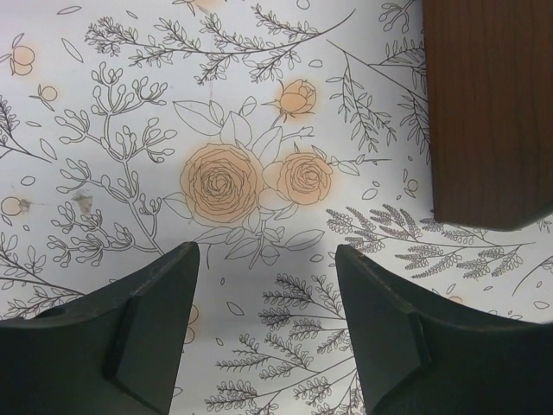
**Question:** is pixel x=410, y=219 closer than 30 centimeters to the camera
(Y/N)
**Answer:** Y

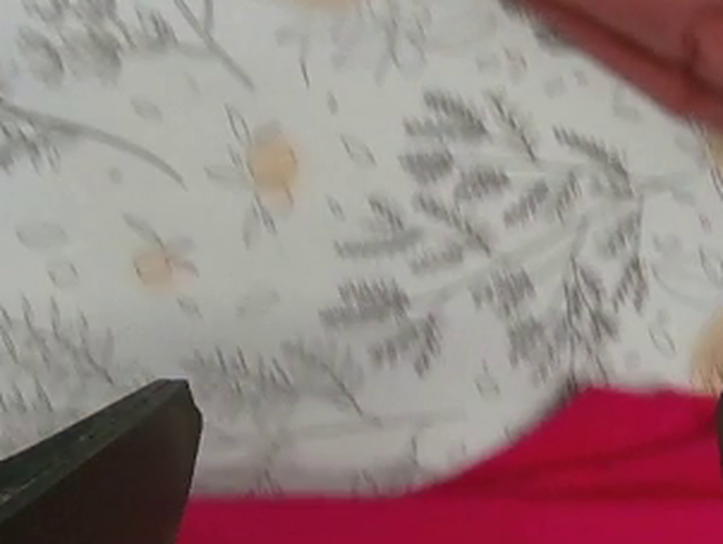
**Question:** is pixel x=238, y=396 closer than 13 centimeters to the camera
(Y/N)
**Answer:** N

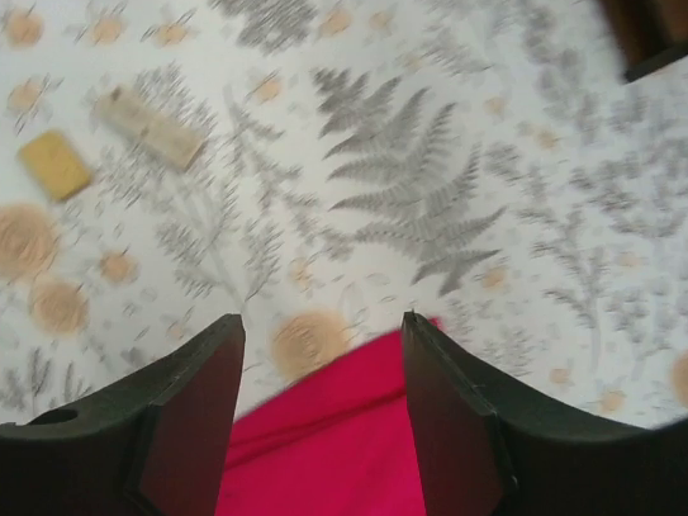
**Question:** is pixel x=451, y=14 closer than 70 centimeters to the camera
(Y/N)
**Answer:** Y

